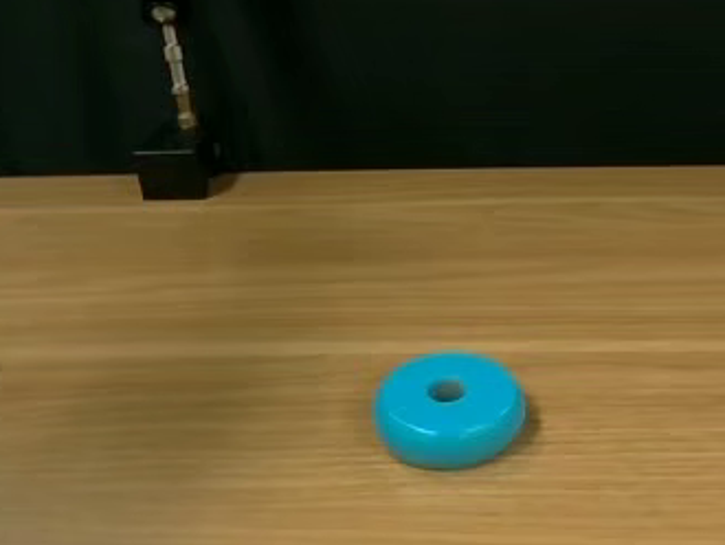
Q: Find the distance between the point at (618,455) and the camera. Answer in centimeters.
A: 33.6 cm
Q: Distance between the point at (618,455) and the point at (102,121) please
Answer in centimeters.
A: 55.5 cm
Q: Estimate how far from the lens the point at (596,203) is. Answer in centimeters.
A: 55.0 cm
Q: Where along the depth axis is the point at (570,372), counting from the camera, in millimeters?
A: 390 mm
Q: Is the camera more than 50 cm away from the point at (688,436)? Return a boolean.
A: False
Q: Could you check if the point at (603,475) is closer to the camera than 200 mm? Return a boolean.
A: False
